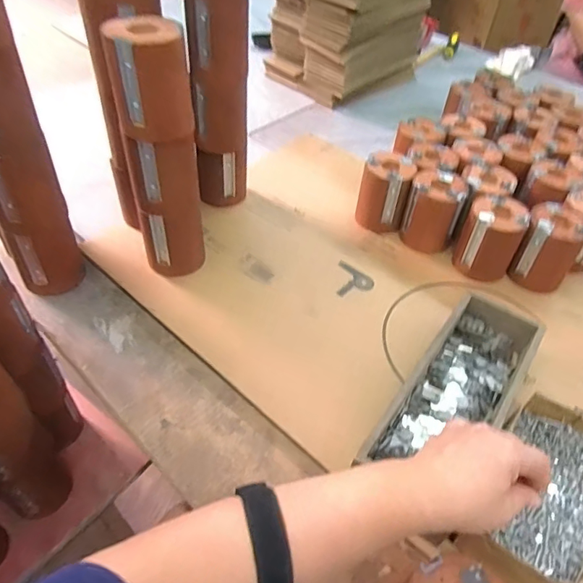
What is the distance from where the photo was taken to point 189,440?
509 millimetres

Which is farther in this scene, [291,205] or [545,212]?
[291,205]

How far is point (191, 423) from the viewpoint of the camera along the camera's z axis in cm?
52.1

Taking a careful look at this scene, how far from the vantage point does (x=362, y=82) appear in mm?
1036

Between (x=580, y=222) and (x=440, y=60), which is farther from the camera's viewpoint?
(x=440, y=60)

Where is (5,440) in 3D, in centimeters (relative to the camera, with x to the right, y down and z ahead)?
(-32.2, 16.8, 53.9)

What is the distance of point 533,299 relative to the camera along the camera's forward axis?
0.67 meters

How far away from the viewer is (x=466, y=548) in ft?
1.35

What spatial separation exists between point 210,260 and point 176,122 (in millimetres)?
219

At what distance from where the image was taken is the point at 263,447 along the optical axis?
0.51 m

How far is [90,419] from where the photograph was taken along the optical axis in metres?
0.77

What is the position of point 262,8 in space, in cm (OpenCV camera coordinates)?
(-7.8, -75.6, 129.7)

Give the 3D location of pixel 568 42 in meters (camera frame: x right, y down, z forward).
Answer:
(0.759, -0.680, 1.305)

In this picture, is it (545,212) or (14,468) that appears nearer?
(14,468)

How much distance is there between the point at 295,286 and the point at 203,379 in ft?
0.60

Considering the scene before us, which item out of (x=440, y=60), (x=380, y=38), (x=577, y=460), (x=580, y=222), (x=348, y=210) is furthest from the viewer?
(x=440, y=60)

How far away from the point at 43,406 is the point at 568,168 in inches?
33.29

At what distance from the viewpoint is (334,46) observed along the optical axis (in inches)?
36.63

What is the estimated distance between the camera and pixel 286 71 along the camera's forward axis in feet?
3.58

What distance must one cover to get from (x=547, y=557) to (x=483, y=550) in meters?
0.05

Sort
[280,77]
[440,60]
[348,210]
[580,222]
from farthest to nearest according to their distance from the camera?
[440,60] → [280,77] → [348,210] → [580,222]
